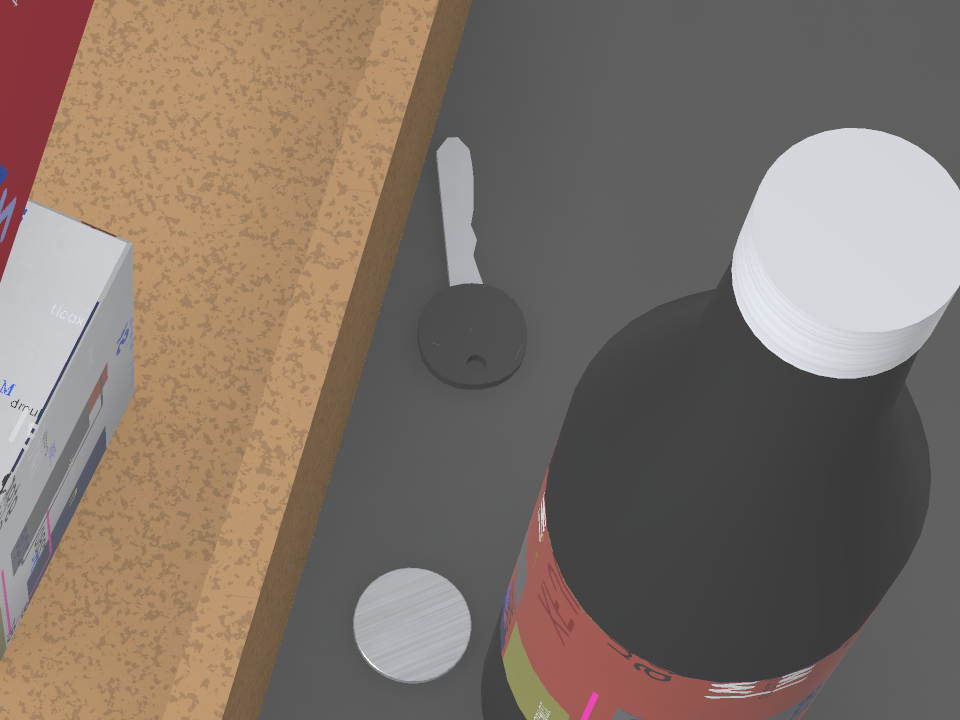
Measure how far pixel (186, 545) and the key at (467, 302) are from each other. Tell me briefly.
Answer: The direct distance between pixel (186, 545) and the key at (467, 302) works out to 7.8 centimeters.
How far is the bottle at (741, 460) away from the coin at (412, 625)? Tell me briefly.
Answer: From the bottle at (741, 460) to the coin at (412, 625) it is 18.1 centimeters.
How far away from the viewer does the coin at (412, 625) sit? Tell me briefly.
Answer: From where the picture was taken, the coin at (412, 625) is about 65.9 centimeters away.
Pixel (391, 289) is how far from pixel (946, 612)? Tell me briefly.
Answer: The estimated distance from pixel (391, 289) to pixel (946, 612) is 13.1 centimeters.
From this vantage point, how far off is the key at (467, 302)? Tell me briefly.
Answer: The distance between the lens and the key at (467, 302) is 68.4 centimeters.
